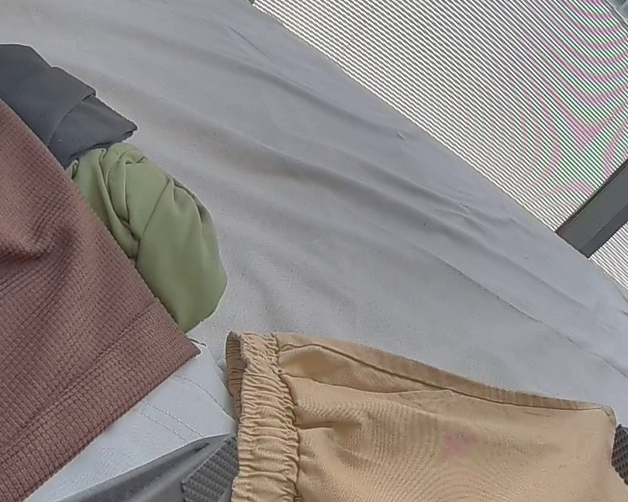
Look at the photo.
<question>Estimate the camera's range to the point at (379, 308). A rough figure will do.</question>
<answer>0.36 meters</answer>
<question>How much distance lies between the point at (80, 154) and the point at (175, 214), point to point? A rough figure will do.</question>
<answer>0.07 meters</answer>
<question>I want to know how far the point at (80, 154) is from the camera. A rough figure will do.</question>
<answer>0.23 meters</answer>
